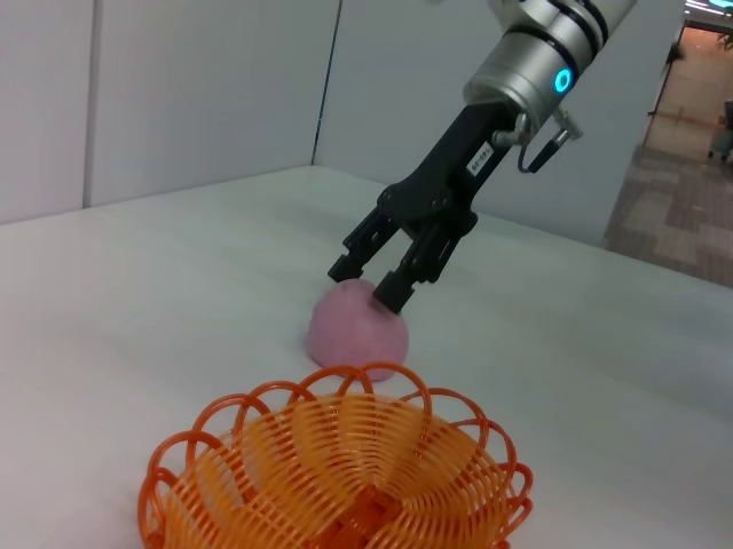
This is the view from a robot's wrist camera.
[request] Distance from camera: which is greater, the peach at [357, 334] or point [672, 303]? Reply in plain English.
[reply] Between point [672, 303] and the peach at [357, 334], the one that lies farther from the camera is point [672, 303].
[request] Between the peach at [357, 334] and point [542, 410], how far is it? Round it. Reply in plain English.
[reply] Point [542, 410] and the peach at [357, 334] sit about 13 centimeters from each other.
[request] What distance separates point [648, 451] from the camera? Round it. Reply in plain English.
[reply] Seen from the camera, point [648, 451] lies at a depth of 43 centimeters.
